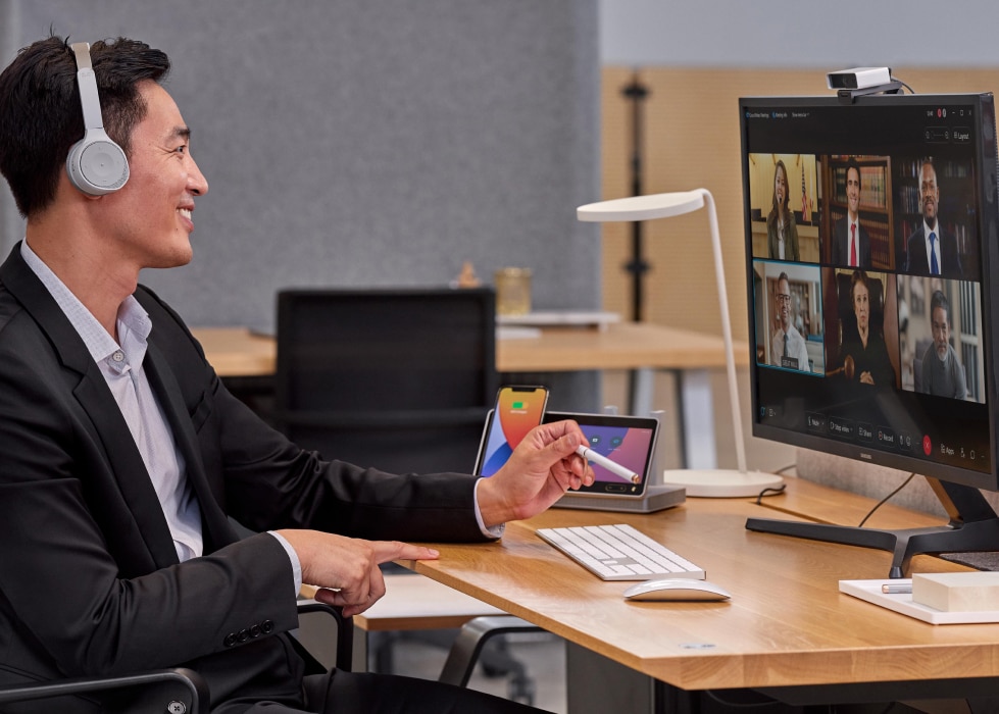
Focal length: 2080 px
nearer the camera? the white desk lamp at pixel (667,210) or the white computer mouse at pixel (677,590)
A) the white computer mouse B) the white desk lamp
A) the white computer mouse
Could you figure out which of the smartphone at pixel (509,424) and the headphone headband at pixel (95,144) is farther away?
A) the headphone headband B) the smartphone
B) the smartphone
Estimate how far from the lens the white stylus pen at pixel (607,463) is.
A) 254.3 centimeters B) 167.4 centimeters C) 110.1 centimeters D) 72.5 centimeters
A) 254.3 centimeters
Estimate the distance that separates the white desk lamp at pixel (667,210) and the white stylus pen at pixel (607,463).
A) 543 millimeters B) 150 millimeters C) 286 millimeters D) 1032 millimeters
A) 543 millimeters
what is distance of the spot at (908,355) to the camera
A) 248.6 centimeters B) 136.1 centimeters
A) 248.6 centimeters
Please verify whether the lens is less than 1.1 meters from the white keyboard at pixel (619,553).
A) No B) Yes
A) No
